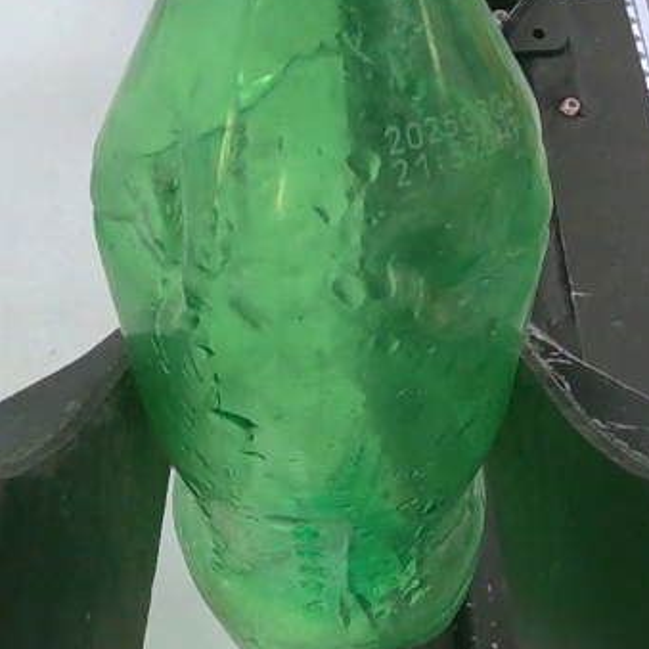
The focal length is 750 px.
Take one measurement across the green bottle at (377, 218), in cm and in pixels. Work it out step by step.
Actual span ≈ 5.9 cm
Edge pixels: (96, 218), (548, 218)
Span in pixels = 548 - 96 = 452 px
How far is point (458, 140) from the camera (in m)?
0.084
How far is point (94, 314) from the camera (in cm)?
32.8
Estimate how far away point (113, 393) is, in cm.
10.0
